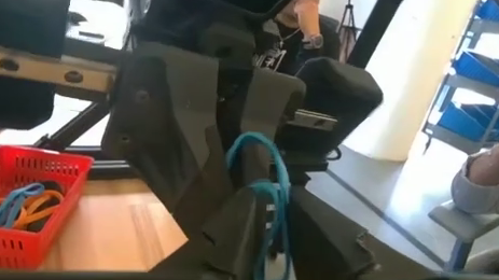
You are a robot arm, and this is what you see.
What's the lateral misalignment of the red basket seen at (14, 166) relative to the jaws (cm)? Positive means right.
-28.4
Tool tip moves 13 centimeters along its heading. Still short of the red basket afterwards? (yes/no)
yes
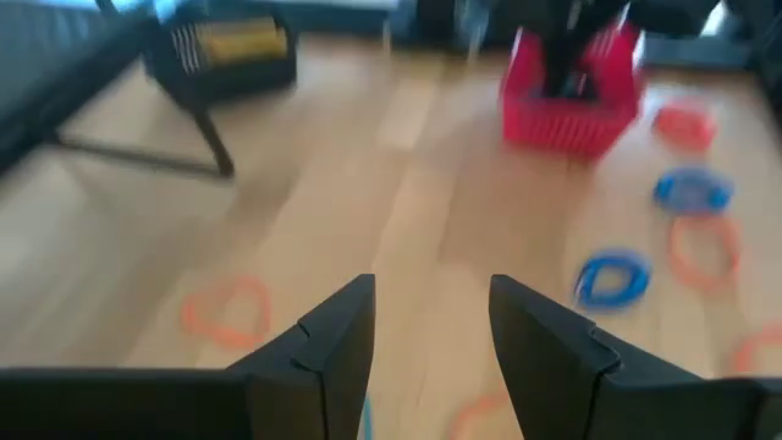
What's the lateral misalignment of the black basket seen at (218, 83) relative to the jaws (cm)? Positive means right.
-19.6
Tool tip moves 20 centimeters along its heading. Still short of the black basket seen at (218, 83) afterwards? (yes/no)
yes
